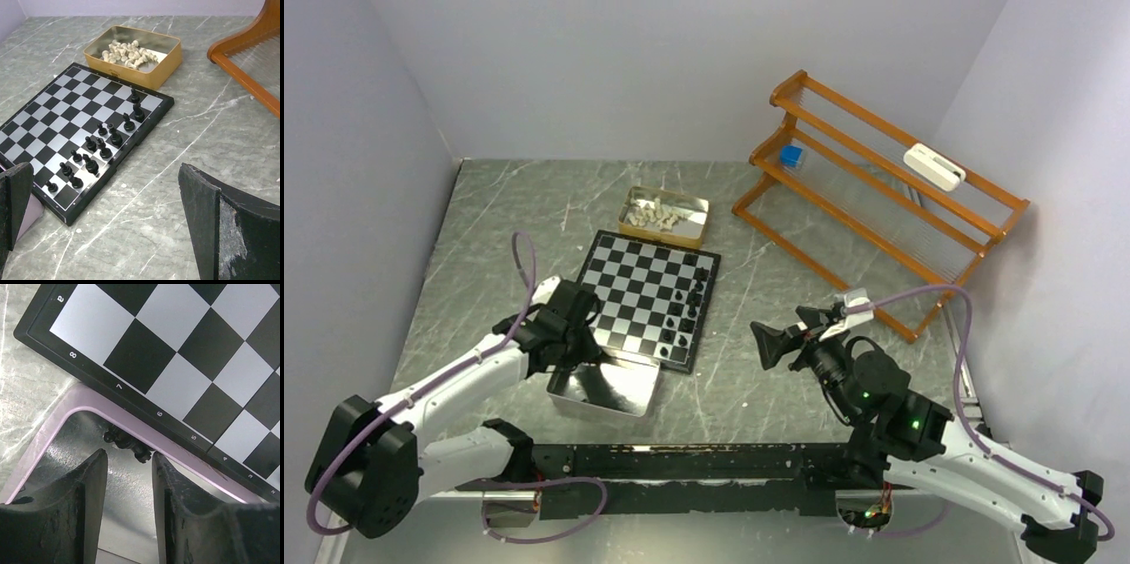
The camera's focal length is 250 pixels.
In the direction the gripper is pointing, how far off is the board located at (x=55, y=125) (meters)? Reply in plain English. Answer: Ignoring sideways offset, the board located at (x=55, y=125) is ahead of the fingertips along the approach axis by 0.255 metres.
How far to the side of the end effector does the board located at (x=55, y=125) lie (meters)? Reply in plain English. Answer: The lateral shift required before the jaws line up with the board located at (x=55, y=125) is 0.110 metres to the left.
